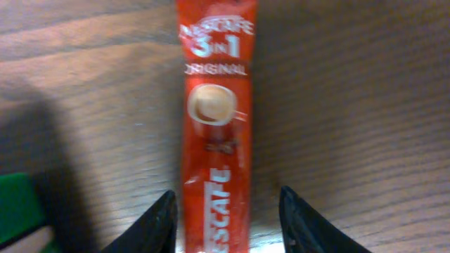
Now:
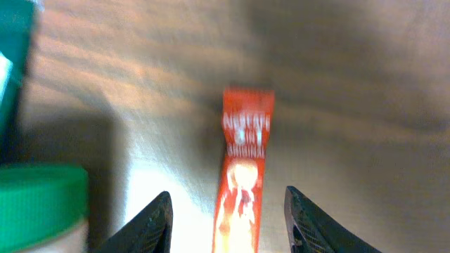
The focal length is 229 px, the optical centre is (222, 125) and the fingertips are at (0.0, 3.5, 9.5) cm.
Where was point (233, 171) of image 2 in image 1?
[197, 100]
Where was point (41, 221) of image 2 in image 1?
out of view
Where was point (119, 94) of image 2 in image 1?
[41, 72]
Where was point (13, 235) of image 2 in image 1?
out of view
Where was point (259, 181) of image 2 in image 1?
[241, 112]
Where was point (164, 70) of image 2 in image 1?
[79, 18]
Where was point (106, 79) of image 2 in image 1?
[22, 61]
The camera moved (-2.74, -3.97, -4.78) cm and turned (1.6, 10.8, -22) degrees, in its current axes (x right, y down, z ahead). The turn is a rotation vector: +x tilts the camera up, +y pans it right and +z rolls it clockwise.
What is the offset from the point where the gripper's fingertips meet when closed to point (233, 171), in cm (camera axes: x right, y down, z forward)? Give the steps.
Match in image 1: (197, 100)
Lens distortion: small
Without the rotation = (197, 100) rotated by (-1.6, -10.8, 22) degrees = (164, 89)
Parallax in y = 89 − 171 = -82 px
Pixels from centre = 89 − 125 = -36 px
Depth = (focal length × move down − pixels from centre × move ahead) / parallax = (229 × (-3.97) − (-36) × (-4.78)) / (-82) = (-909.13 − 172.08) / (-82) = -1081.21 / (-82) = 13.2 cm
Right of the camera = (x − centre x) × depth / focal length = (233 − 222) × 13.2 / 229 = 0.6 cm
Down from the camera = (y − centre y) × depth / focal length = (171 − 125) × 13.2 / 229 = 2.7 cm
Offset = (right, down, depth) − fingertips = (0.6, 2.7, 13.2) − (0.0, 3.5, 9.5) = (0.6, -0.8, 3.7) cm
Would closing now pinch that exact spot? no
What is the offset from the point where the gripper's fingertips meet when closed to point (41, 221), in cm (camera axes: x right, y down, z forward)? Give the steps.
Match in image 1: out of view, so can't triangulate
Estimated depth ≈ 9.6 cm
Right of the camera = (x − centre x) × depth / focal length = (41 − 222) × 9.6 / 229 = -7.6 cm
Down from the camera = (y − centre y) × depth / focal length = (221 − 125) × 9.6 / 229 = 4.0 cm
Offset = (right, down, depth) − fingertips = (-7.6, 4.0, 9.6) − (0.0, 3.5, 9.5) = (-7.6, 0.5, 0.1) cm
Would closing now pinch that exact spot? no
